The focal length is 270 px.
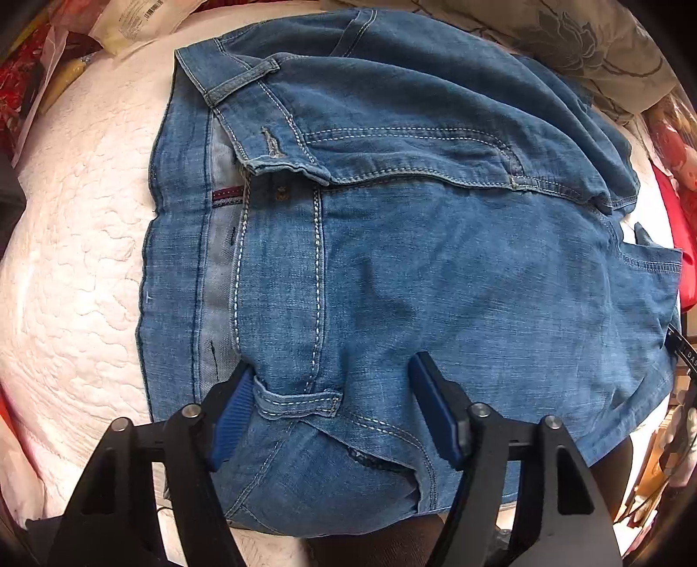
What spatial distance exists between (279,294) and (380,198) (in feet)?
0.222

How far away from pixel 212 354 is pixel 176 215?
81 millimetres

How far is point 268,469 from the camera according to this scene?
11.2cm

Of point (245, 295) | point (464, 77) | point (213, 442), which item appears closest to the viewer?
point (213, 442)

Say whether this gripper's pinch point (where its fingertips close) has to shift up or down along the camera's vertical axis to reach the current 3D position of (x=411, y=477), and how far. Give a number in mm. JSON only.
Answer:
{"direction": "down", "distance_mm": 65}

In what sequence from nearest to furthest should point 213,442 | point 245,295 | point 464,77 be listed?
point 213,442 → point 245,295 → point 464,77

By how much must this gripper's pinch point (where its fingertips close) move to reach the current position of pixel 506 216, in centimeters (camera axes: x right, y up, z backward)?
(9.8, 7.7, 0.0)

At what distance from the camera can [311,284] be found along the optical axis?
0.121m

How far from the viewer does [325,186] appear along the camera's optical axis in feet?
0.409

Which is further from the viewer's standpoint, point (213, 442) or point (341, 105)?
point (341, 105)

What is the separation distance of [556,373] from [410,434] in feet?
0.338

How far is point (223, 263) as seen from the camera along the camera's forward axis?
12.5 cm

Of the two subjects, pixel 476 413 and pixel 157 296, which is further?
pixel 157 296

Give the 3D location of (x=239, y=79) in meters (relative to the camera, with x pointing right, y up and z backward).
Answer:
(-0.072, 0.149, -0.136)

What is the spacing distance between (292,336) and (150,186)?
0.131 m

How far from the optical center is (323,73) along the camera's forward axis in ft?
0.436

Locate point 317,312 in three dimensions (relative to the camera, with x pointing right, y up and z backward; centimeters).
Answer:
(-1.0, -1.1, -11.9)

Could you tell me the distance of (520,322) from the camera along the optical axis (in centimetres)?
12.3

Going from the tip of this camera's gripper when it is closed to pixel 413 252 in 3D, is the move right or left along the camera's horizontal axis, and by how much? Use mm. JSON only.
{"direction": "right", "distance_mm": 36}

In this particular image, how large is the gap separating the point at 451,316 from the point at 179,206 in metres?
0.159

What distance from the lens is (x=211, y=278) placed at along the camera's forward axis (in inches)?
4.90

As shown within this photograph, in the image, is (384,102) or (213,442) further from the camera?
(384,102)

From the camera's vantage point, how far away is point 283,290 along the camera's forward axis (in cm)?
11.8

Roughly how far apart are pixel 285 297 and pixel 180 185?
0.314 feet

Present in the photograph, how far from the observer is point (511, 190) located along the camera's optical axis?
132mm

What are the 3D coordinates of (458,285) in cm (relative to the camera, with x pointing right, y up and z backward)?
(5.9, 0.2, -12.3)

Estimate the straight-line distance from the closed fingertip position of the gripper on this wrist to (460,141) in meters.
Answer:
0.143
